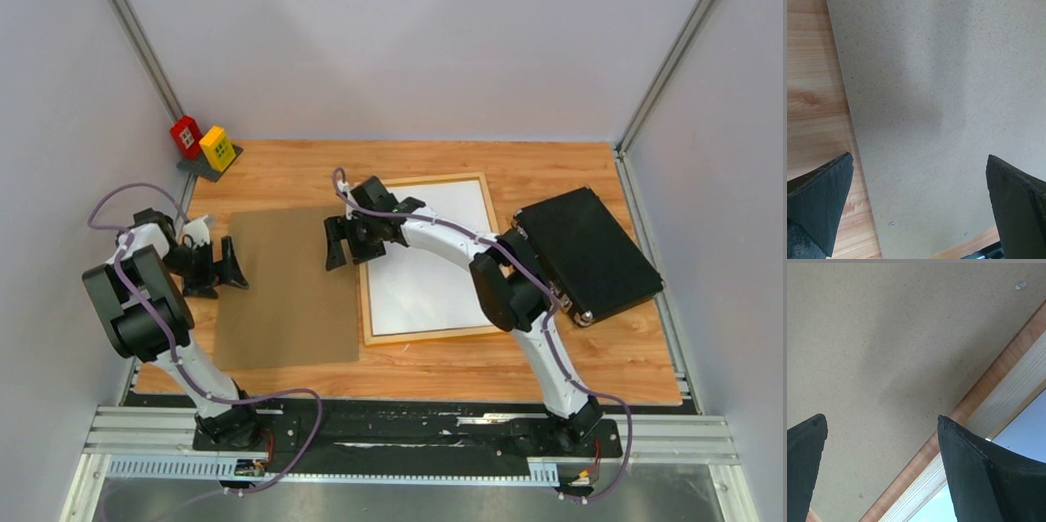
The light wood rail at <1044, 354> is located ten centimetres from the end effector's fingertips.
